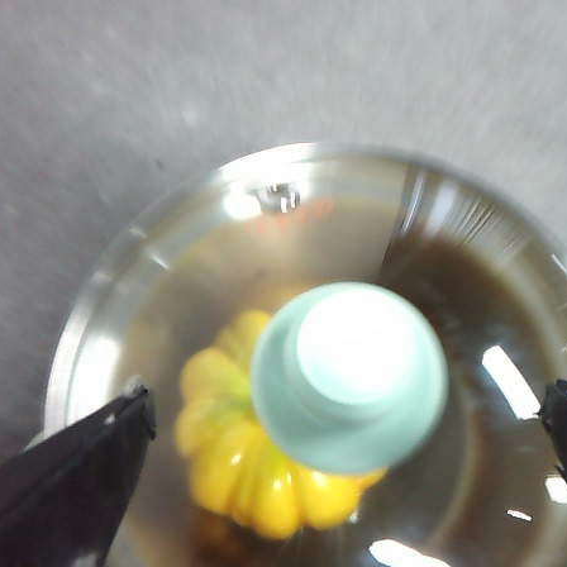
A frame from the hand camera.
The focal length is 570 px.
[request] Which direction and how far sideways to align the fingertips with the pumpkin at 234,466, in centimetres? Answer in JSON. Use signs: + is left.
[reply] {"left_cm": 3.9}
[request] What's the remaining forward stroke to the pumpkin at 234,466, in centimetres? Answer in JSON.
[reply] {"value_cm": 4.9}
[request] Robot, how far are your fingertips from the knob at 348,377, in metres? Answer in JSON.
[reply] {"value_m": 0.005}
